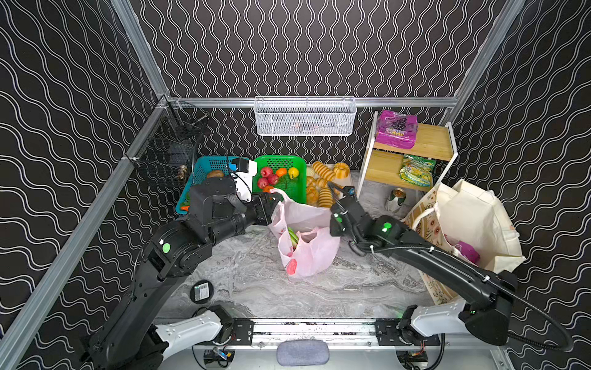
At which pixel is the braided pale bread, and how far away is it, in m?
(311, 182), 1.131 m
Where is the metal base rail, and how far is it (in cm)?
(383, 333), 75.1 cm
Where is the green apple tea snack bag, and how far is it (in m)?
(417, 170), 0.974 m
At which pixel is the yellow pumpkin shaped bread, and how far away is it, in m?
(341, 170), 1.179 m
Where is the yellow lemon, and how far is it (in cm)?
(293, 172), 115.9 cm
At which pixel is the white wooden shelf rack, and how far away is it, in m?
(436, 142), 0.871 m
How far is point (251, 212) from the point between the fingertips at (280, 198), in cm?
11.4
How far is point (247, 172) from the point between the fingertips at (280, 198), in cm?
11.9
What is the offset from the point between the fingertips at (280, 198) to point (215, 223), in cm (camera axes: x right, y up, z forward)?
-10.0, -4.2, -17.0
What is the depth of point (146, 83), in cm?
85.3
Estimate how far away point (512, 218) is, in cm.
70.1
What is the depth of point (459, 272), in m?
0.434
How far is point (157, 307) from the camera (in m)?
0.384
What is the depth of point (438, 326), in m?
0.569
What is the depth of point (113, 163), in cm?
68.3
